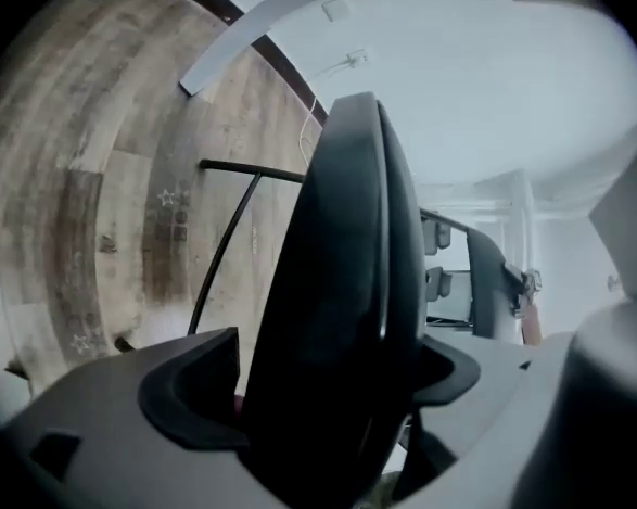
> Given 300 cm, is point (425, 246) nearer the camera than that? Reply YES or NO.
YES
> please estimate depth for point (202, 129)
approx. 31 cm
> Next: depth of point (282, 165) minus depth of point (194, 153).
approx. 33 cm
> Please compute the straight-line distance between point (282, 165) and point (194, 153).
approx. 38 cm
